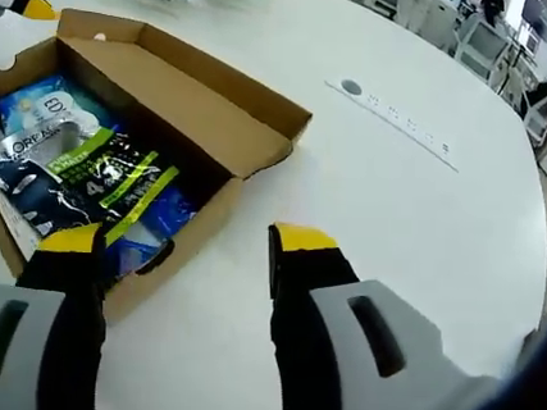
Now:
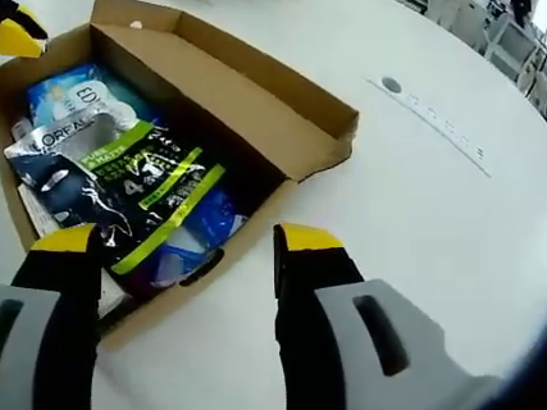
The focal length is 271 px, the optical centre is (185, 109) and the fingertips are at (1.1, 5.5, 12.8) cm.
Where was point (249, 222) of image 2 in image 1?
[197, 216]
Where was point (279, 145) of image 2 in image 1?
[229, 146]
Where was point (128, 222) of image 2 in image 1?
[90, 219]
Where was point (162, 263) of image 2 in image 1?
[122, 256]
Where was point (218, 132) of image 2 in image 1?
[171, 137]
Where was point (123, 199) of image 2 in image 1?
[85, 199]
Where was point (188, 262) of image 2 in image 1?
[146, 254]
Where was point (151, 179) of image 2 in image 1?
[111, 181]
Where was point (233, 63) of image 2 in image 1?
[192, 71]
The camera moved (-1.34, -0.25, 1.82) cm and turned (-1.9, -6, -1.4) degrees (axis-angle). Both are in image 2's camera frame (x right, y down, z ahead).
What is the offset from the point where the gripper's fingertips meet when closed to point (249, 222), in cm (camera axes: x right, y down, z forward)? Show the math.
In image 1: (197, 216)
Lens distortion: too large to triangulate
Depth by eye ≈ 13.4 cm
Right of the camera ≈ 3.4 cm
Down from the camera ≈ 6.1 cm
Offset = (right, down, depth) − fingertips = (3.4, 6.1, 13.4) − (1.1, 5.5, 12.8) = (2.3, 0.6, 0.6) cm
If I closed now, would that point be between the fingertips? maybe
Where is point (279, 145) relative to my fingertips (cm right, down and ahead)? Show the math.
In image 1: (229, 146)
Lens distortion: too large to triangulate
Depth by eye ≈ 19.0 cm
Right of the camera ≈ 6.9 cm
Down from the camera ≈ 2.6 cm
Offset = (right, down, depth) − fingertips = (6.9, 2.6, 19.0) − (1.1, 5.5, 12.8) = (5.8, -2.9, 6.2) cm
If I closed now, would that point be between the fingertips? no
